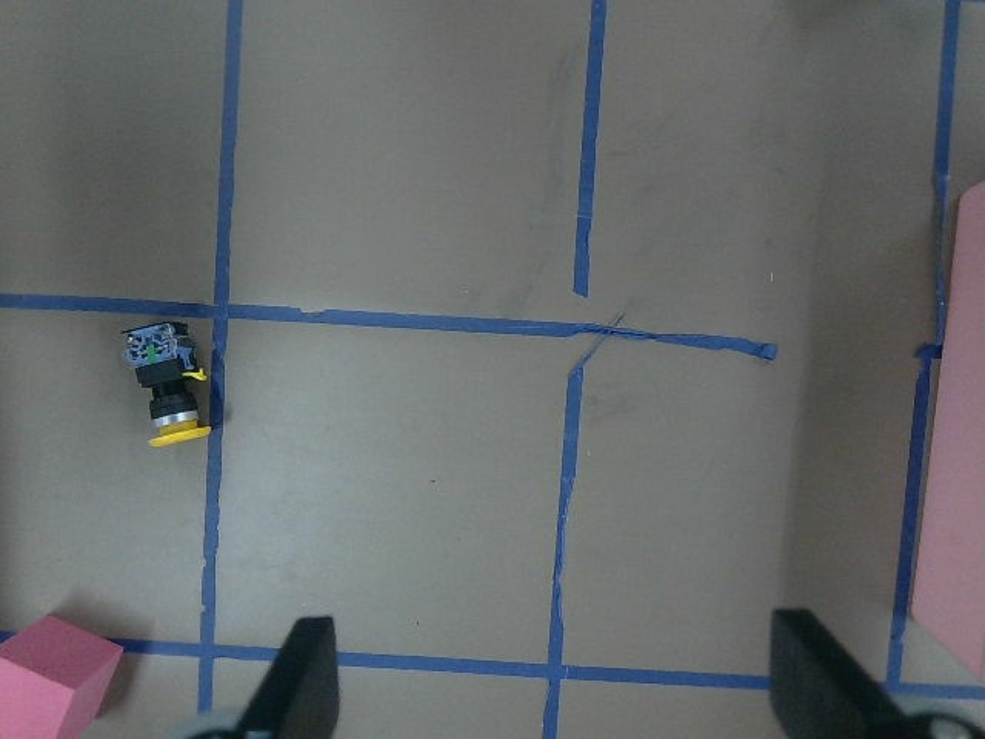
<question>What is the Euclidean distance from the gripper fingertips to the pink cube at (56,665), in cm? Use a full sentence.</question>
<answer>The Euclidean distance from the gripper fingertips to the pink cube at (56,665) is 43.5 cm.</answer>
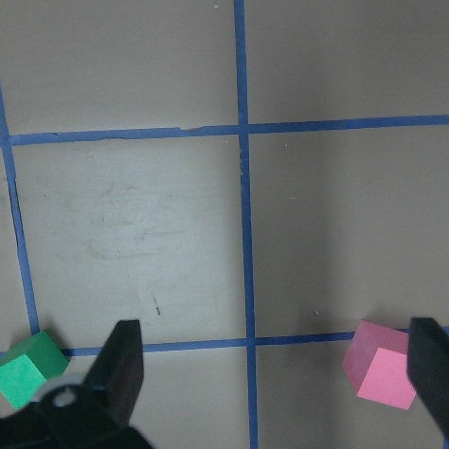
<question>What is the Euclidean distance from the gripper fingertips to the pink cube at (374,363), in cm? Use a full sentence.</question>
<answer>The Euclidean distance from the gripper fingertips to the pink cube at (374,363) is 33.5 cm.</answer>
